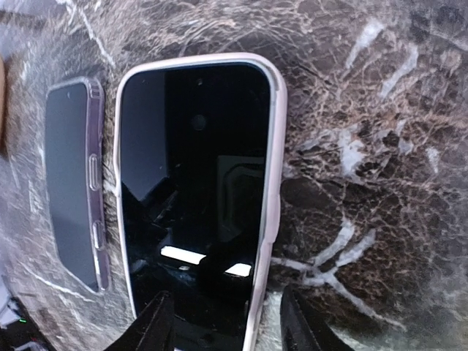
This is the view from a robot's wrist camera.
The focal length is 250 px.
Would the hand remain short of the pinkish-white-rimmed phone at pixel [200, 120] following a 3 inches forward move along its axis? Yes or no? no
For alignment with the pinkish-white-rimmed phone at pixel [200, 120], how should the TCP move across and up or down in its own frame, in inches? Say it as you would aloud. zero inches to the left, then three inches up
